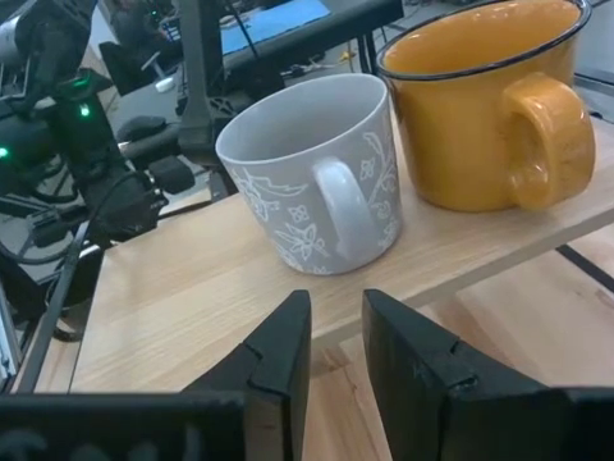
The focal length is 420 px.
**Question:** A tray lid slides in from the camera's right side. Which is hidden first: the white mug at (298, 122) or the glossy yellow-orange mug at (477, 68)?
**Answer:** The glossy yellow-orange mug

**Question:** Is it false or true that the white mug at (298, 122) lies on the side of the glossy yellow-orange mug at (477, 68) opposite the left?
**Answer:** False

